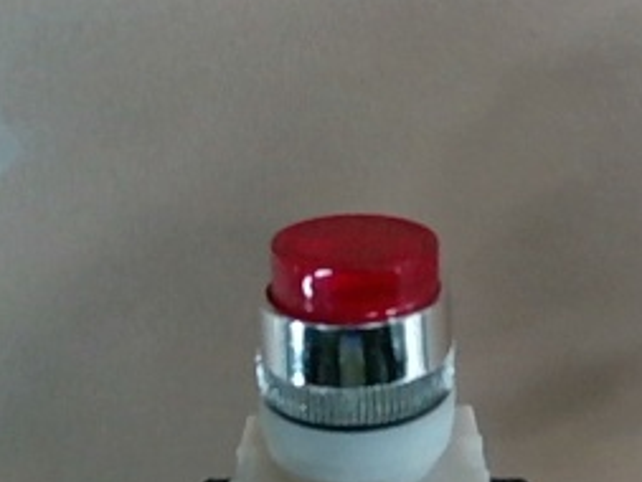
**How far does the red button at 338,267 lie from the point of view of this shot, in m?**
0.128 m.

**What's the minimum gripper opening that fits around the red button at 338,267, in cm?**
2.2 cm.

